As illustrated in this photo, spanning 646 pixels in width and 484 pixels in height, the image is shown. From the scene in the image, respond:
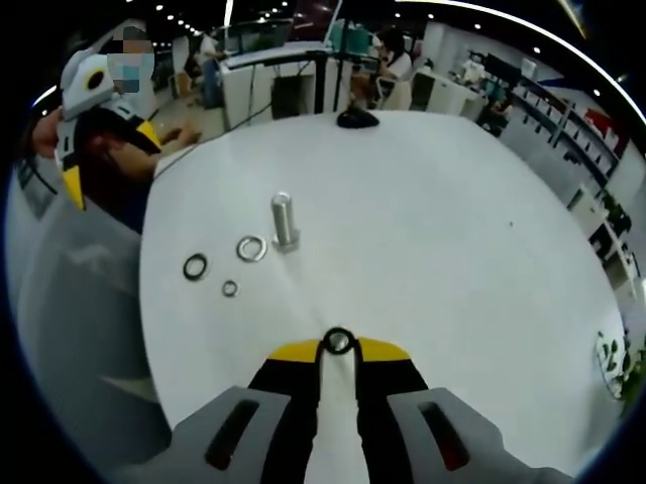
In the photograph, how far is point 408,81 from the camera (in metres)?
1.464

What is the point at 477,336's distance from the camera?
18.7cm

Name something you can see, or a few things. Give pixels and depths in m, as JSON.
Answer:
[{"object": "small washer", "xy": [339, 341], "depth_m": 0.130}]

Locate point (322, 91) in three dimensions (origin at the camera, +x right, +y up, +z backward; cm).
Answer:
(-2.7, 56.6, -63.6)

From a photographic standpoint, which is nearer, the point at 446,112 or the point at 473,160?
the point at 473,160

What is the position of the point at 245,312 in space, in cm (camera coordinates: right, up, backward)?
(-8.3, -6.5, -19.2)

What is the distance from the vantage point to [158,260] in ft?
0.698

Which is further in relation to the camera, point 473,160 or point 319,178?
point 473,160

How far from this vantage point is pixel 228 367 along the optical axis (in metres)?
0.158

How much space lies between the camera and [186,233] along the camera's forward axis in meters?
0.240

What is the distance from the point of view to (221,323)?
0.598ft

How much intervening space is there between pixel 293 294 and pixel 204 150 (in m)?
0.371

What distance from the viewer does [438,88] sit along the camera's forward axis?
6.772 feet

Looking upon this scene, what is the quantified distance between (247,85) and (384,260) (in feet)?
6.923

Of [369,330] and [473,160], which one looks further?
[473,160]

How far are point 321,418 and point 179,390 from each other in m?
0.141

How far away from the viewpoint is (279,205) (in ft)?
0.612

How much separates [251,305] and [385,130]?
475 millimetres
